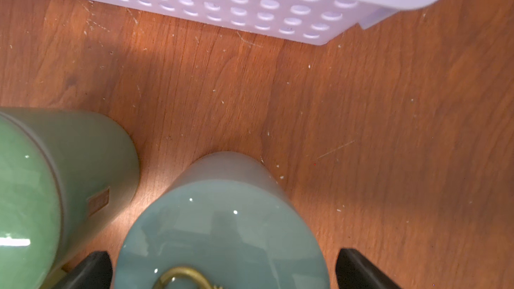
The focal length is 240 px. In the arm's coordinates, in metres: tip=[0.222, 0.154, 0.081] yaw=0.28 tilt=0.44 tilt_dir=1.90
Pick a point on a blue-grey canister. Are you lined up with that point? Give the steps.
Blue-grey canister: pixel (220, 234)
Spot straight below the gripper: (228, 266)
Offset right in the picture ~ -0.003 m
Offset up in the picture ~ 0.020 m
Picture right, in the arm's axes = (cos(yaw), sin(yaw)) = (cos(0.28), sin(0.28)) = (0.961, 0.276)
Picture up, in the arm's axes = (-sin(yaw), cos(yaw)) = (-0.276, 0.961)
Move = offset right * picture right + offset up * picture up = -0.003 * (0.961, 0.276) + 0.020 * (-0.276, 0.961) = (-0.008, 0.018) m
New position = tip + move = (0.222, 0.154) + (-0.008, 0.018) = (0.214, 0.172) m
Distance to move = sqrt((-0.008)**2 + 0.018**2) = 0.01970 m
Lined up (within 0.02 m)? 0.01970 < 0.02, so yes
